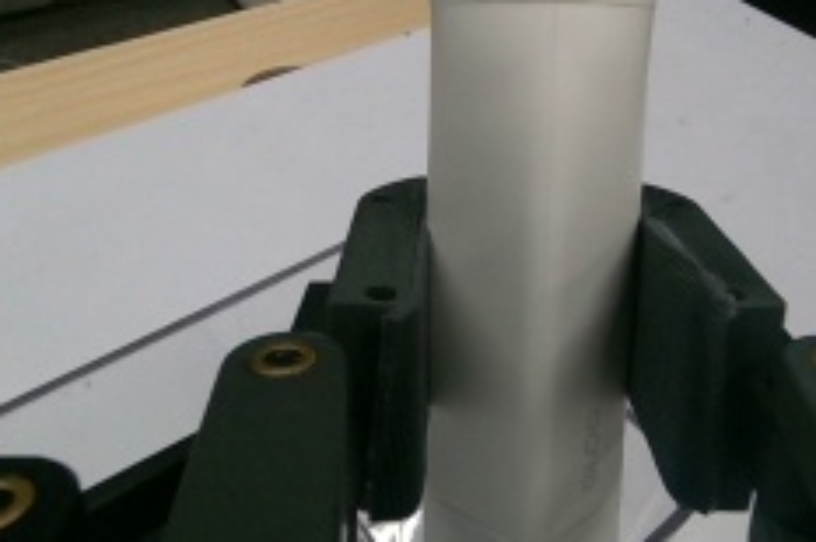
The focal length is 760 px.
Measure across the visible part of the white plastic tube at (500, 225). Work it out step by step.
True span ≈ 2.5 cm
Edge pixels: (429, 225), (632, 225)
Span in pixels = 632 − 429 = 203 px
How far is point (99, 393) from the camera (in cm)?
20.9
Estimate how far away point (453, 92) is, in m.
0.09
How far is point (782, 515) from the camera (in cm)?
7.2
